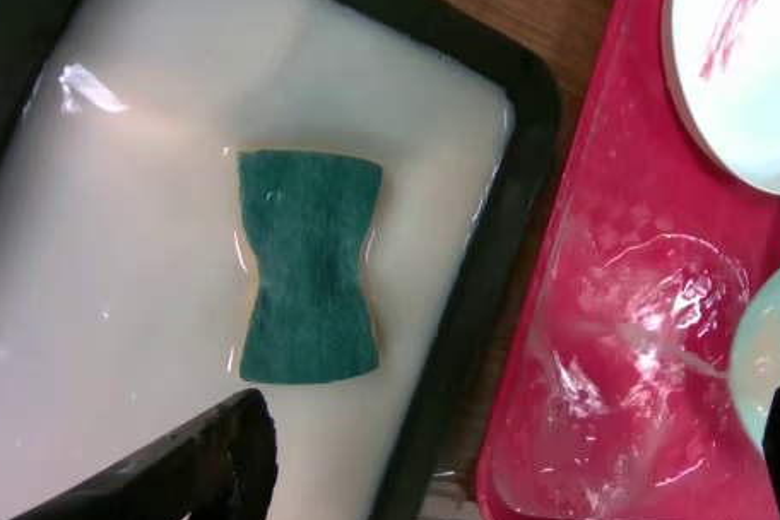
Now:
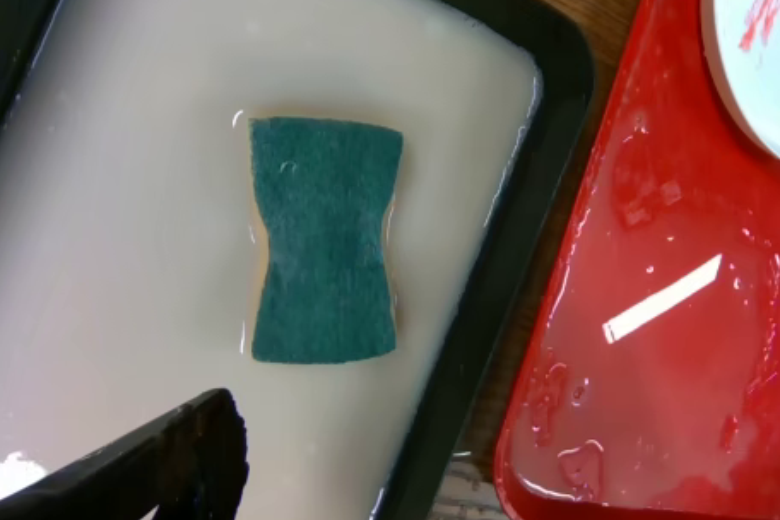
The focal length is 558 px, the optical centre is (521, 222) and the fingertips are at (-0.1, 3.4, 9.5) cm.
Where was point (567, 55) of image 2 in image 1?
[534, 85]
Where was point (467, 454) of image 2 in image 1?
[451, 473]
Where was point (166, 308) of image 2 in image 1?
[158, 332]
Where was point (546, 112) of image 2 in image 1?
[517, 140]
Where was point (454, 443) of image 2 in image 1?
[436, 459]
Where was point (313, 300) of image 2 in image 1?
[297, 323]
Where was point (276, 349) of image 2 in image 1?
[263, 369]
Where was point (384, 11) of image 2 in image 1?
[363, 50]
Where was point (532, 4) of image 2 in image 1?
[501, 40]
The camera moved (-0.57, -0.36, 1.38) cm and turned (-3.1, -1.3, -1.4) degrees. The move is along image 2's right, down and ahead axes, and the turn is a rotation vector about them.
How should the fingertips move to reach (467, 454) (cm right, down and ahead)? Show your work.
In image 1: (451, 473)
Lens distortion: small
With the camera's turn undone = (451, 473) rotated by (3.1, 1.3, 1.4) degrees = (460, 435)
Shift in y = 435 − 454 = -19 px
Pixels from centre = 435 − 222 = 213 px
Depth = (focal length × move down − pixels from centre × move ahead) ÷ shift = (558 × (-0.36) − 213 × 1.38) ÷ (-19) = (-200.88 − 293.94) ÷ (-19) = -494.82 ÷ (-19) = 26.0 cm
Right of the camera = (x − centre x) × depth ÷ focal length = (467 − 521) × 26.0 ÷ 558 = -2.5 cm
Down from the camera = (y − centre y) × depth ÷ focal length = (454 − 222) × 26.0 ÷ 558 = 10.8 cm
From the fingertips = (right, down, depth) − fingertips = (-2.5, 10.8, 26.0) − (-0.1, 3.4, 9.5) = (-2.4, 7.4, 16.5) cm
Between the fingers? no
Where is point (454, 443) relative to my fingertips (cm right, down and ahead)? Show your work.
In image 1: (436, 459)
Lens distortion: small
With the camera's turn undone = (436, 459) rotated by (3.1, 1.3, 1.4) degrees = (445, 422)
Shift in y = 422 − 443 = -21 px
Pixels from centre = 422 − 222 = 200 px
Depth = (focal length × move down − pixels from centre × move ahead) ÷ shift = (558 × (-0.36) − 200 × 1.38) ÷ (-21) = (-200.88 − 276) ÷ (-21) = -476.88 ÷ (-21) = 22.7 cm
Right of the camera = (x − centre x) × depth ÷ focal length = (454 − 521) × 22.7 ÷ 558 = -2.7 cm
Down from the camera = (y − centre y) × depth ÷ focal length = (443 − 222) × 22.7 ÷ 558 = 9.0 cm
From the fingertips = (right, down, depth) − fingertips = (-2.7, 9.0, 22.7) − (-0.1, 3.4, 9.5) = (-2.6, 5.6, 13.2) cm
Between the fingers? no
